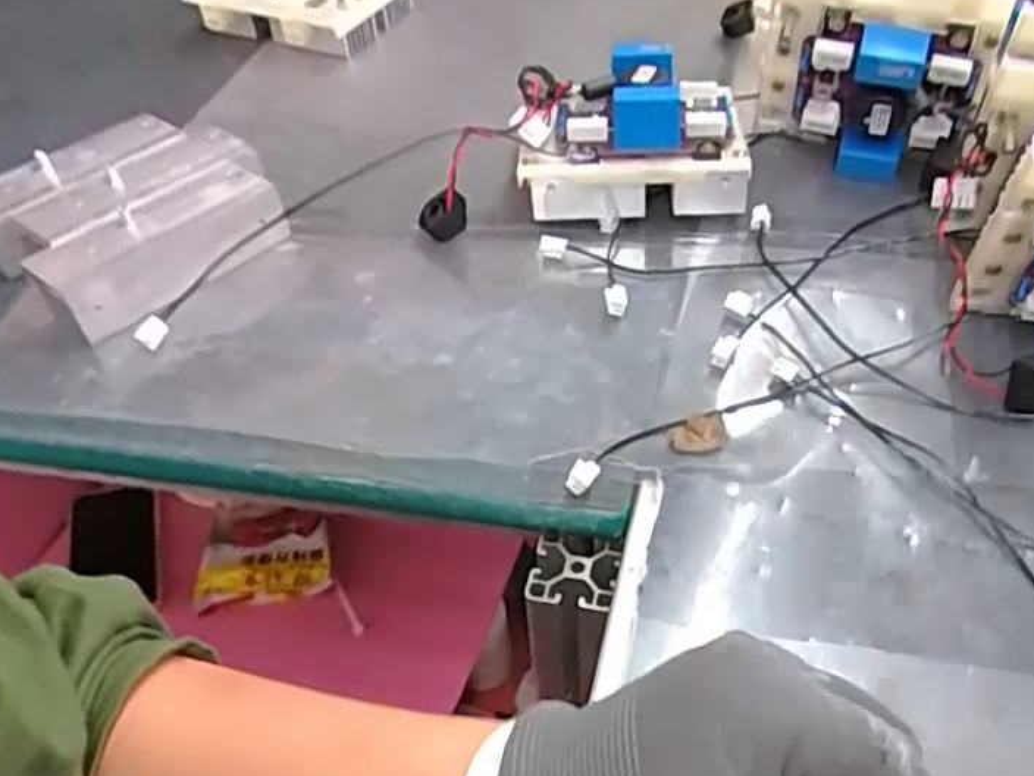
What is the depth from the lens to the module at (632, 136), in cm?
54.1
